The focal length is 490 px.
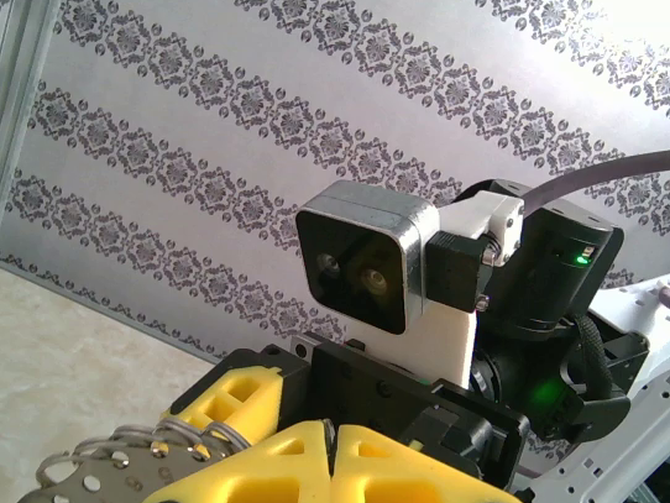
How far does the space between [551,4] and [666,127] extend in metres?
0.231

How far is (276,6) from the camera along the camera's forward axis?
0.630 m

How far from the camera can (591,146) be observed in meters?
0.673

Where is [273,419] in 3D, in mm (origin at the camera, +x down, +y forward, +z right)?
(59, 168, -21)

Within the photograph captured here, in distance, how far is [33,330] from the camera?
1.866 feet

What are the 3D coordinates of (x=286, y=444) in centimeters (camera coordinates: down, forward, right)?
(3.3, 8.1, -0.8)

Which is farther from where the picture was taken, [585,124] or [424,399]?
[585,124]

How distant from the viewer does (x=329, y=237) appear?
160mm

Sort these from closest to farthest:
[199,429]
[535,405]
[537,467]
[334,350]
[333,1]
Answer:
[199,429]
[334,350]
[535,405]
[333,1]
[537,467]

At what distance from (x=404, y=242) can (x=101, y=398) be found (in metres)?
0.499

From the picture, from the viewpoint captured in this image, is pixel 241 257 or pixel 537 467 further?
pixel 537 467

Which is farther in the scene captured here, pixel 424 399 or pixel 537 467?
pixel 537 467

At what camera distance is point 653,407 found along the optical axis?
42.5 cm

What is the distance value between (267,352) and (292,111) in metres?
0.533

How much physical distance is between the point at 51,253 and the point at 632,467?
78.7 cm

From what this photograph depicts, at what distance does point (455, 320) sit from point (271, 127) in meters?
0.556

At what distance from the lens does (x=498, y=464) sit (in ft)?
0.523

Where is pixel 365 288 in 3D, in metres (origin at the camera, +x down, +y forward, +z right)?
(0.013, 0.163, 0.010)

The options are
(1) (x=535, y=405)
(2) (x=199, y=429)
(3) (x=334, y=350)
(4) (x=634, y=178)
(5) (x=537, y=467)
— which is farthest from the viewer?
(5) (x=537, y=467)

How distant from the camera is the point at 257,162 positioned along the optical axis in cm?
68.7

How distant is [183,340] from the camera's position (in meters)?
0.770

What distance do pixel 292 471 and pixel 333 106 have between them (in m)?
0.635

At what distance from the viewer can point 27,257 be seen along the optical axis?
0.736 metres
